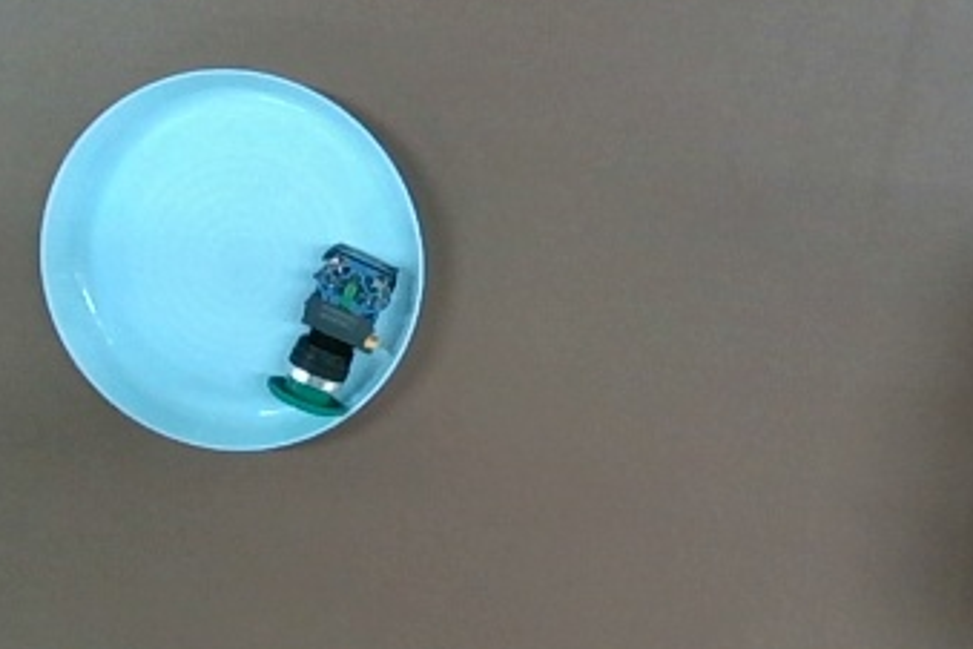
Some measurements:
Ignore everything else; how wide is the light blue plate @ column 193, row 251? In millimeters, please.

Close to 185 mm.

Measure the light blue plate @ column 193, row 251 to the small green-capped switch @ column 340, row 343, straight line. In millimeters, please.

My estimate is 88 mm.

